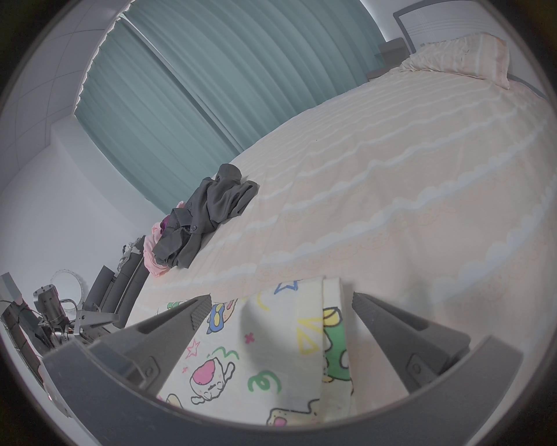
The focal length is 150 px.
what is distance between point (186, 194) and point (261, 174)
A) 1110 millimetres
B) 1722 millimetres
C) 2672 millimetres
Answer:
B) 1722 millimetres
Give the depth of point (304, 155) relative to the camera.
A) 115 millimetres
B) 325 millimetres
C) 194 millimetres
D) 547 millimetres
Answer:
B) 325 millimetres
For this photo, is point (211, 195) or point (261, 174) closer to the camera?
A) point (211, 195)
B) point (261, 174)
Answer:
A) point (211, 195)
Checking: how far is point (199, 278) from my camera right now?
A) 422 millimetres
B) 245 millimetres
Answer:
B) 245 millimetres
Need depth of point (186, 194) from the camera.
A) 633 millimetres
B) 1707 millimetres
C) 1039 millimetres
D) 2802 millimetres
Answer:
B) 1707 millimetres
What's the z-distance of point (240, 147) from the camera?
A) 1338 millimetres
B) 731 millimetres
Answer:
A) 1338 millimetres
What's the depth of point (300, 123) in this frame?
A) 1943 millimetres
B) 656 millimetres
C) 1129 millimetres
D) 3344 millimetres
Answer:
B) 656 millimetres
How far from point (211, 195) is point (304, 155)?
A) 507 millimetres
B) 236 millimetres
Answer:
B) 236 millimetres
